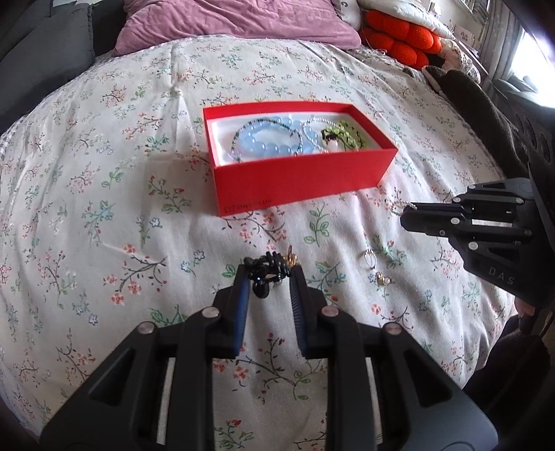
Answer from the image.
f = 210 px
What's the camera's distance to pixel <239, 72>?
0.311 m
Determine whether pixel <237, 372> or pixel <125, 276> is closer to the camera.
pixel <237, 372>
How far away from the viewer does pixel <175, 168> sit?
0.198 m
